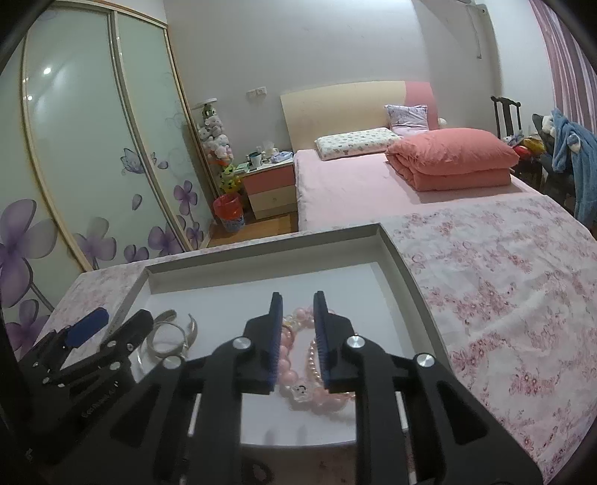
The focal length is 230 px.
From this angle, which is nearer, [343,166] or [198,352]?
[198,352]

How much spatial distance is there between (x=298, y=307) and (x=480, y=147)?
1.215m

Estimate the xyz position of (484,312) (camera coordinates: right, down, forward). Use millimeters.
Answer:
(172, 64, 152)

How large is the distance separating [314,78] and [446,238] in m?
2.048

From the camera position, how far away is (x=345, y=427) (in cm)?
11.6

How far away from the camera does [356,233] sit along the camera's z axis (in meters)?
0.254

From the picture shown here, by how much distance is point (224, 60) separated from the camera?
152.8cm

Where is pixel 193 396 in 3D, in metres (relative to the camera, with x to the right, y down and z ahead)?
(-0.038, 0.055, 0.063)

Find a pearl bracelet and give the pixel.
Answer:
(311, 354)

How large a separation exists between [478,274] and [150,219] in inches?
61.92

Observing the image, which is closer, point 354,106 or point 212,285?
point 212,285

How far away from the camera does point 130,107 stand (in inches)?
38.42

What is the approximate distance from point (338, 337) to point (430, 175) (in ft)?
3.594

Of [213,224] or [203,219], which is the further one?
[213,224]

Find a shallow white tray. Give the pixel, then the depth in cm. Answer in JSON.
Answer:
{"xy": [395, 257], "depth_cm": 20.7}

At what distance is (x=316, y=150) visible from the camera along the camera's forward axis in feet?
6.159

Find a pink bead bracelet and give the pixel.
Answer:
(289, 354)

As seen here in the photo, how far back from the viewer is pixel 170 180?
4.873 ft

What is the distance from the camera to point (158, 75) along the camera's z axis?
1.258 m

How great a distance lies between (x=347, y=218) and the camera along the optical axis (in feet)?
3.038
